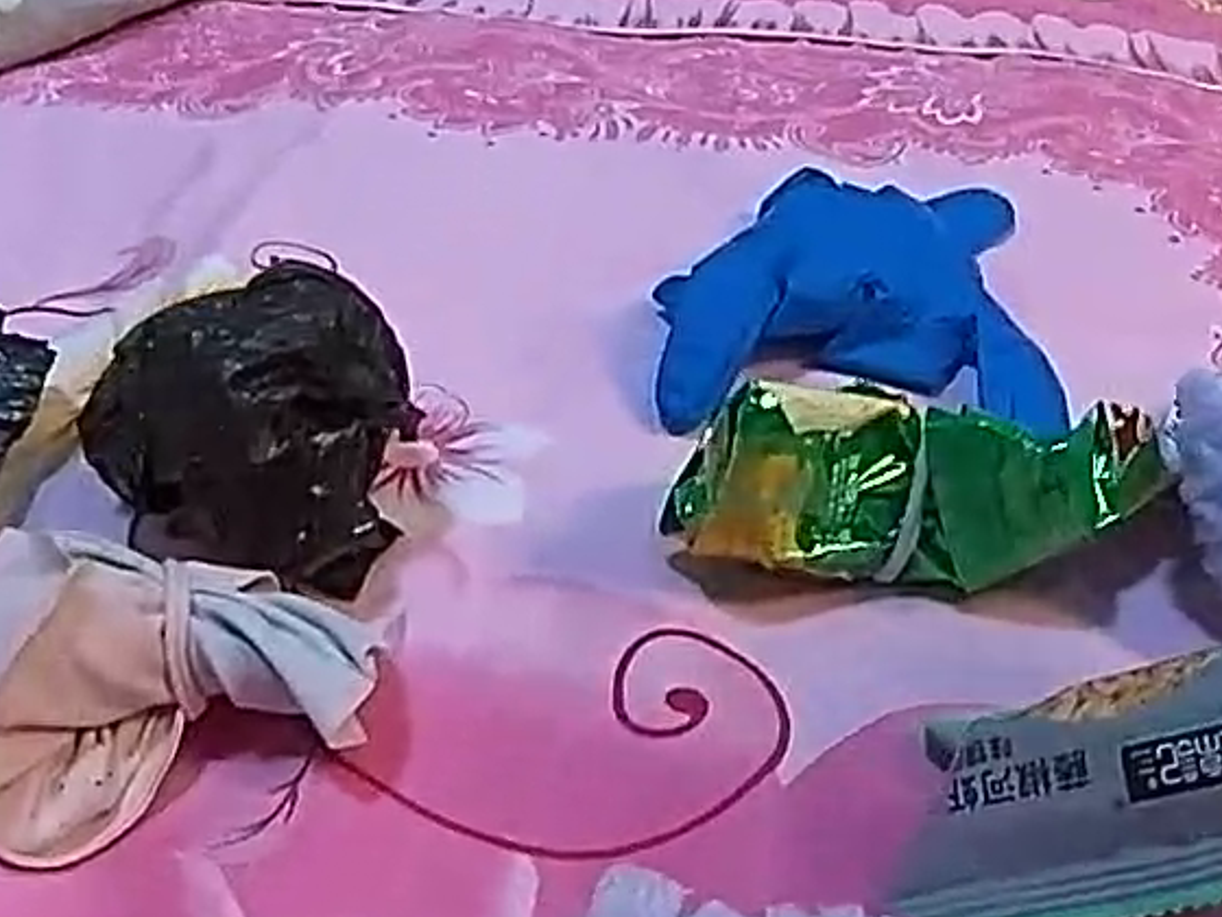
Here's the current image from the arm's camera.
1. If a pan meant to centre the blue glove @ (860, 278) went the right way but far too far, which edge of the view would the blue glove drift toward, left or right?
Left.
2. If you were aiming the camera, would you swing it left or right to put the blue glove dead centre?
Right.
